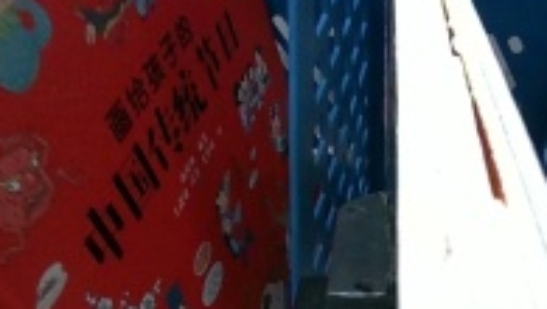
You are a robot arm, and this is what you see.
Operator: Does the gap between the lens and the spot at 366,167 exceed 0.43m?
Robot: no
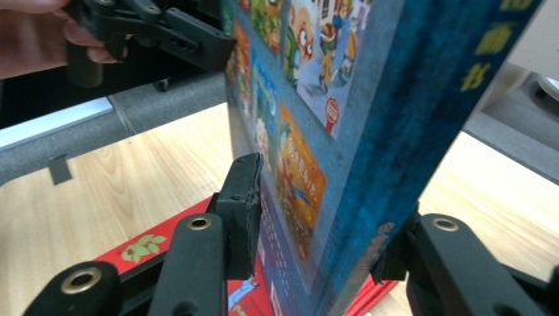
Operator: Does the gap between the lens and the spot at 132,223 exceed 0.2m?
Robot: yes
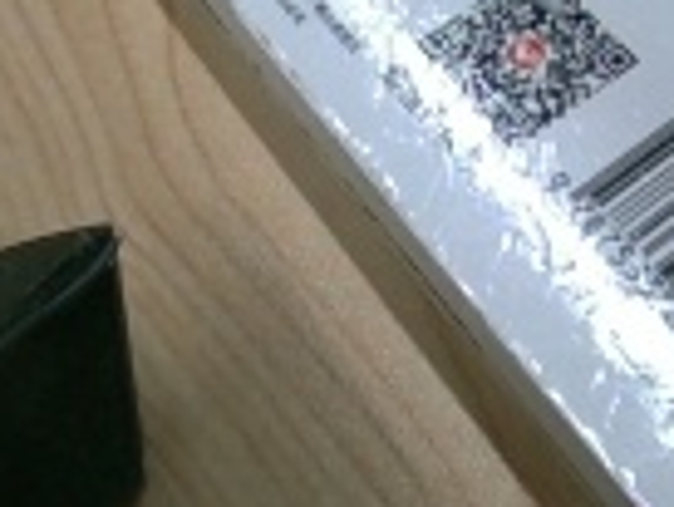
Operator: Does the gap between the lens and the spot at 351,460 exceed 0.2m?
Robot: no
